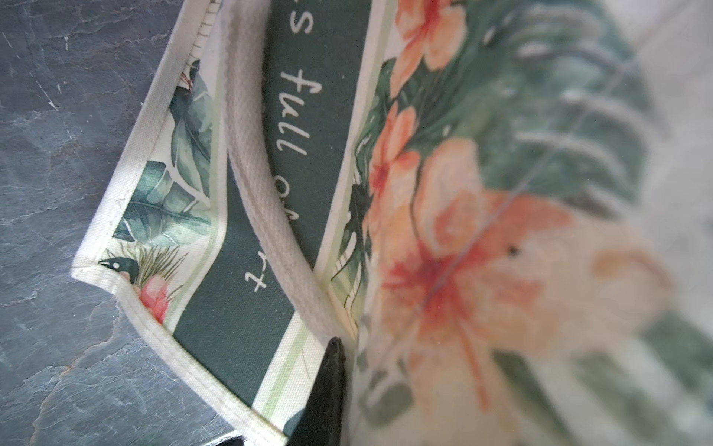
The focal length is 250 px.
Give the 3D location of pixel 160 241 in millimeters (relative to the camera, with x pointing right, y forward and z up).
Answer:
(-157, 200, -19)

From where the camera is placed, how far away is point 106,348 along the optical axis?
0.22 metres

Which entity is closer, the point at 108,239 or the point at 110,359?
the point at 108,239

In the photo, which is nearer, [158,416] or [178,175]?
[178,175]

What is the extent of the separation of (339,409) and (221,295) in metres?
0.15

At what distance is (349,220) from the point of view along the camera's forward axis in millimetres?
134

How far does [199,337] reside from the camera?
0.19 m

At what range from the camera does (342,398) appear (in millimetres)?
71

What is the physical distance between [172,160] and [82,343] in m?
0.17

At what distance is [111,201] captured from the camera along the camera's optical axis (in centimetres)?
19.9

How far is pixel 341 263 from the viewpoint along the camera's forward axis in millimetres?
137

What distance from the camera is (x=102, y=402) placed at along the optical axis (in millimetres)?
224

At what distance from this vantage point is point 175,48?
0.20 meters

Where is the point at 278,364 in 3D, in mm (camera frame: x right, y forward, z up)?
(-50, 161, -90)

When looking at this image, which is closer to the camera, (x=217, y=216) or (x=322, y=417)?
(x=322, y=417)

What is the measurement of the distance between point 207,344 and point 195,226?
8.3 cm

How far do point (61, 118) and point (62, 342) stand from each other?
17.0 centimetres

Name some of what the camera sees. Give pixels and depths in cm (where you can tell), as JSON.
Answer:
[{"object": "soft cream-white canvas tote bag", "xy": [185, 216], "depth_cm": 19.6}, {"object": "white woven loop handle", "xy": [254, 174]}]
